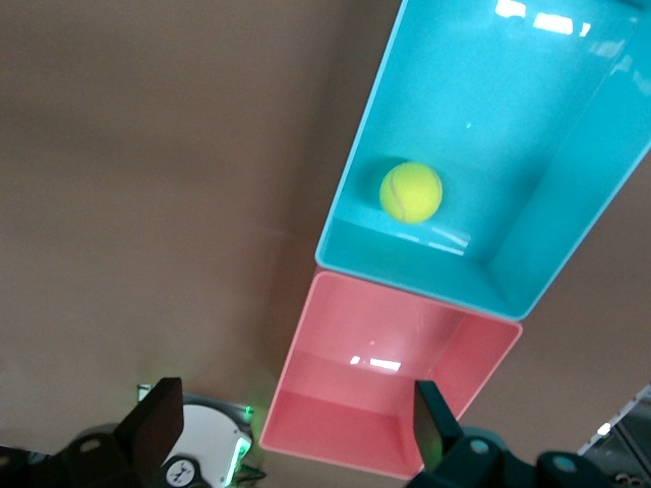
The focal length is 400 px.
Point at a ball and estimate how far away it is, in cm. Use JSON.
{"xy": [411, 192], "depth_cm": 40.1}
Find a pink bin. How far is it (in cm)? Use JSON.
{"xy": [336, 351], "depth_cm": 58.9}
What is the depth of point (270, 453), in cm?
72.7
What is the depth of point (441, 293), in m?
0.425
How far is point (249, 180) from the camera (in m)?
0.464
